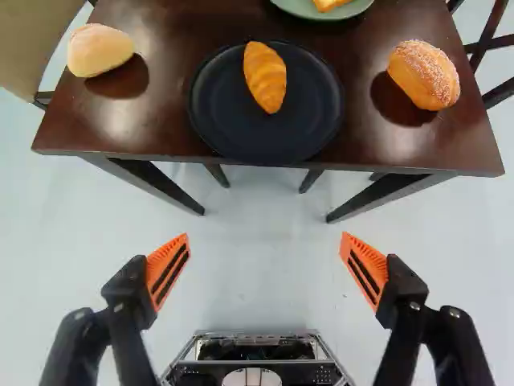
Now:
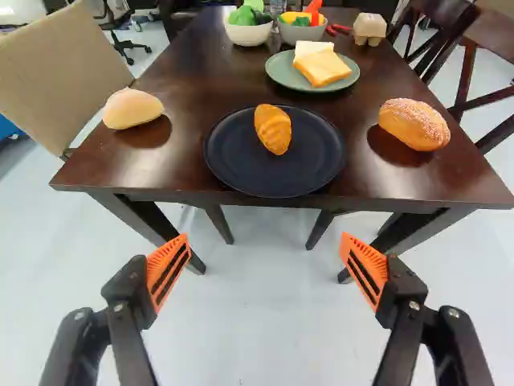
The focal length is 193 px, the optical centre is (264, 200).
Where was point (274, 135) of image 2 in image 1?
[266, 90]
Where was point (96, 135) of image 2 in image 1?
[66, 86]
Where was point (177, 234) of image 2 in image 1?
[172, 184]
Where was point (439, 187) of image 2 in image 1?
[436, 152]
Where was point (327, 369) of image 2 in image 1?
[309, 288]
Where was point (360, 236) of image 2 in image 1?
[352, 181]
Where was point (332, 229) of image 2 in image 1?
[326, 175]
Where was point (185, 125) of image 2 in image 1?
[164, 70]
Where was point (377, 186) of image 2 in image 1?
[370, 152]
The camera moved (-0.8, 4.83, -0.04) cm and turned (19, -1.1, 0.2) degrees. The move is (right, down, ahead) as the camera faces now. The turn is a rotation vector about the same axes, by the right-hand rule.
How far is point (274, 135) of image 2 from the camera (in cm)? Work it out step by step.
In image 1: (266, 90)
Lens distortion: small
Corrected for the turn = (266, 90) rotated by (-19, 1.1, -0.2) degrees = (269, 164)
Disparity in y = 164 - 135 = 29 px
Pixels from centre = 164 - 200 = -36 px
Depth = (focal length * move down - pixels from centre * move ahead) / disparity = (193 * 4.83 - (-36) * (-0.04)) / 29 = (932.19 - 1.44) / 29 = 930.75 / 29 = 32.1 cm
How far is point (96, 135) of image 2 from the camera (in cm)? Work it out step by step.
In image 1: (66, 86)
Lens distortion: too large to triangulate
Estimated depth ≈ 38.9 cm
